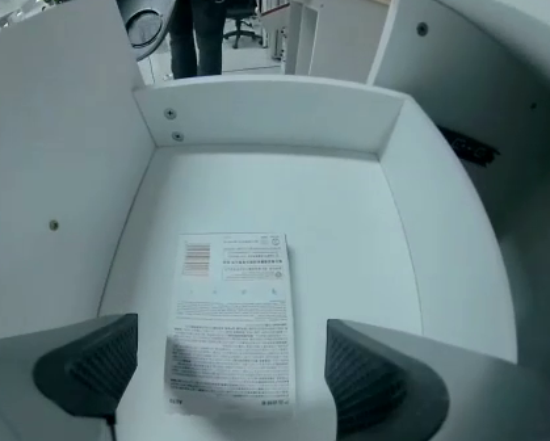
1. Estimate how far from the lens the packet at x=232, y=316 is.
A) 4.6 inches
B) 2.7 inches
A) 4.6 inches
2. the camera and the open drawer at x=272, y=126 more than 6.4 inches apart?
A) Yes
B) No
A) Yes
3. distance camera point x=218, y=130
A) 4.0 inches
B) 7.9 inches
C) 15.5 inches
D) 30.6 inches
B) 7.9 inches
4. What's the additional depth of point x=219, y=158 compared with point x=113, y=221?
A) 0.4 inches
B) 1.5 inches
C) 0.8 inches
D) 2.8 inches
D) 2.8 inches
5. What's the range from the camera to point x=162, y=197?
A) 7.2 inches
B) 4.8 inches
A) 7.2 inches
